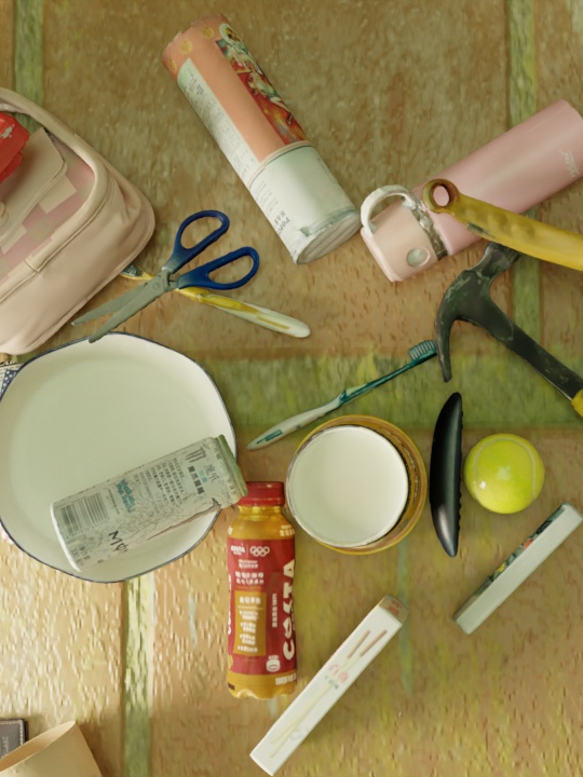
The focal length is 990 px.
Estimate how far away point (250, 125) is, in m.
0.809
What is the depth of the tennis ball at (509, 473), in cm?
80.8
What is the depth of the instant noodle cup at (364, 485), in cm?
79.5
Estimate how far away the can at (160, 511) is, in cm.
78.2
